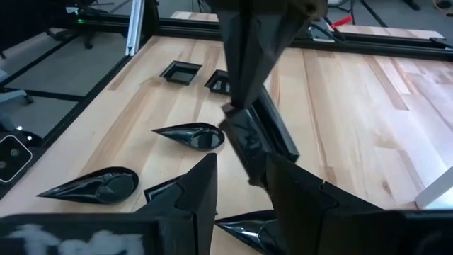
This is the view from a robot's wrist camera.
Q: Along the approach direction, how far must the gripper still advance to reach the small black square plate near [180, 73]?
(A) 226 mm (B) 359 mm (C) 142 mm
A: (B)
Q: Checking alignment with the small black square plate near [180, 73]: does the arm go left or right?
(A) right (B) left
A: (B)
